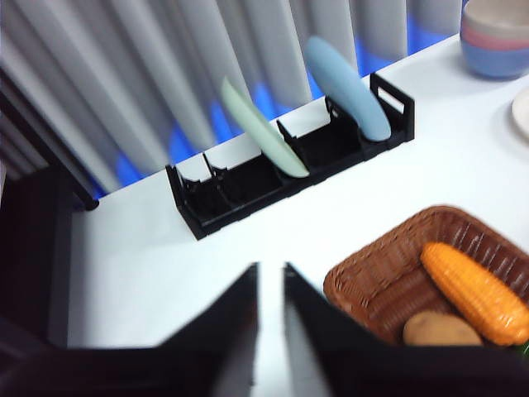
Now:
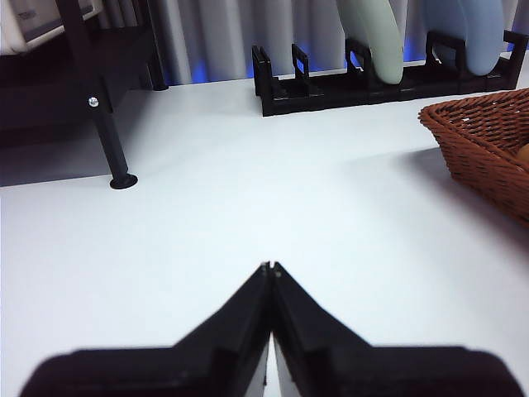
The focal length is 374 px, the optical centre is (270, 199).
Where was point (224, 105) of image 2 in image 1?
[158, 225]
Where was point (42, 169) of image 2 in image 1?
hidden
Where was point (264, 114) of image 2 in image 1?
[197, 237]
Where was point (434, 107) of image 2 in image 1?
[332, 266]
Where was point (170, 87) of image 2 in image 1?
[101, 200]
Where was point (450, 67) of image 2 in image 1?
[353, 129]
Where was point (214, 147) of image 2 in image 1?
[161, 306]
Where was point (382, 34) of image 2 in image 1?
[279, 155]
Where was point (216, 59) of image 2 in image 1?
[135, 158]
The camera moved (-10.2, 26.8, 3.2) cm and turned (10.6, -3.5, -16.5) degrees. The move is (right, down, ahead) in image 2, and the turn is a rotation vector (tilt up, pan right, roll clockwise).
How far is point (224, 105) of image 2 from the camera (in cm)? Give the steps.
Same point in image 1: (158, 225)
Lens distortion: small
With the camera's turn undone = (158, 225) rotated by (-10.6, 3.5, 16.5) degrees = (167, 264)
Shift in y = 264 - 105 = 159 px
Pixels from centre = 264 - 199 = 65 px
Depth = (focal length · move down - pixels from centre · move ahead) / shift = (374 · 26.8 - 65 · 3.2) / 159 = (10023.2 - 208) / 159 = 9815.2 / 159 = 61.7 cm
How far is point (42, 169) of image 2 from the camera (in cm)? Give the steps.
Same point in image 1: hidden, so can't triangulate
Depth by eye ≈ 45.0 cm
